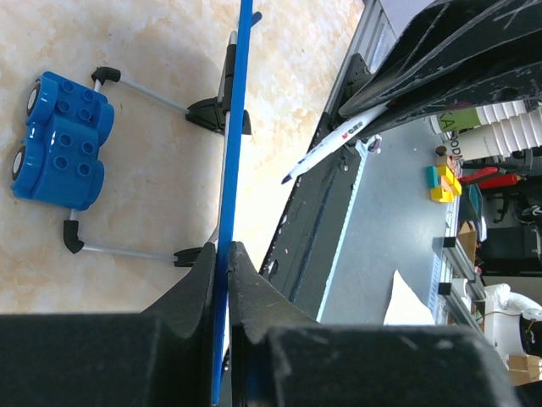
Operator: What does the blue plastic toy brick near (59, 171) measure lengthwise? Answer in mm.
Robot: 91 mm
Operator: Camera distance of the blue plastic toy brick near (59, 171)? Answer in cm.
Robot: 23.9 cm
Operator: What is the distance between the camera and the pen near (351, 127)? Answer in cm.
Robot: 22.1 cm
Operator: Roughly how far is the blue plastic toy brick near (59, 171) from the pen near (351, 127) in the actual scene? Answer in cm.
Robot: 18.7 cm
